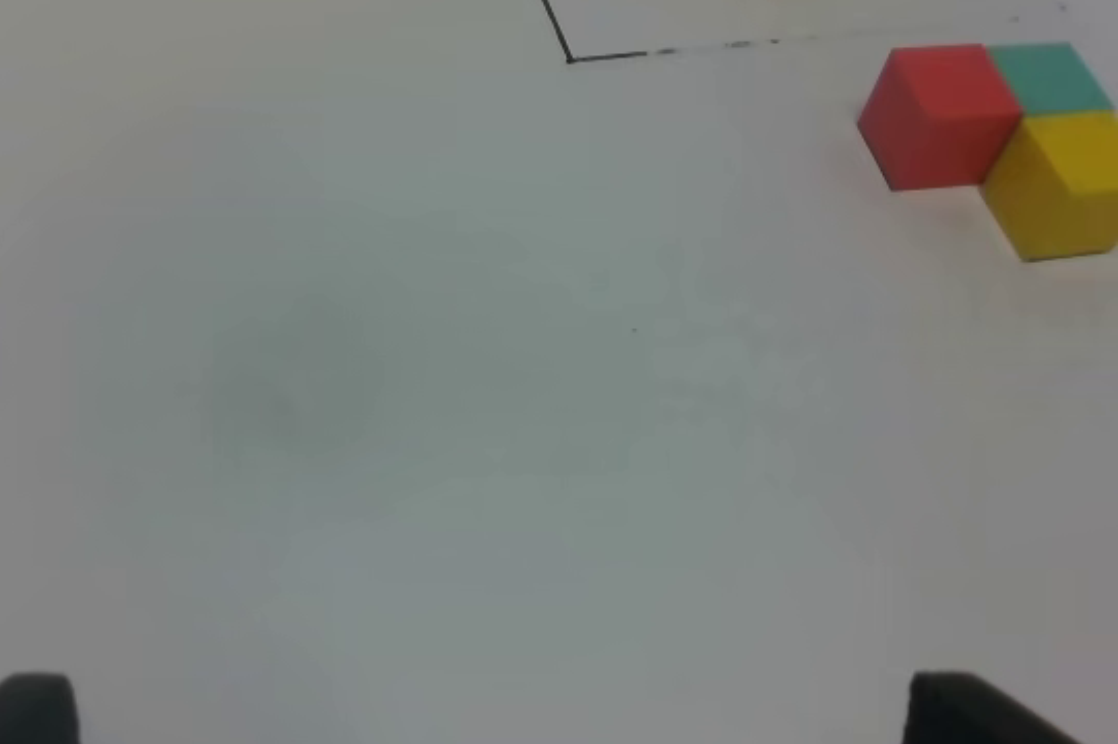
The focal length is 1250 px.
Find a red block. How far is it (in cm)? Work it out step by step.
Pixel: (941, 118)
Edges: (860, 121), (1021, 112)
Size in the image = sqrt((1021 - 860)**2 + (121 - 112)**2) = 161 px
Physical size ~ 5.9 cm
Distance = focal length * physical size / size in the image = 1250 * 5.9 / 161 = 45.8 cm
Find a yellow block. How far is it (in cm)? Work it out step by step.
Pixel: (1050, 191)
Edges: (1049, 116), (1049, 257)
Size in the image = 257 - 116 = 141 px
Physical size ~ 5.0 cm
Distance = focal length * physical size / size in the image = 1250 * 5.0 / 141 = 44.3 cm
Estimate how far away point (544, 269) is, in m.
0.445
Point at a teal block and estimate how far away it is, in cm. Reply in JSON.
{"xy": [1050, 81], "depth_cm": 46.7}
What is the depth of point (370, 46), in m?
0.505
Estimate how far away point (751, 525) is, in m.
0.390
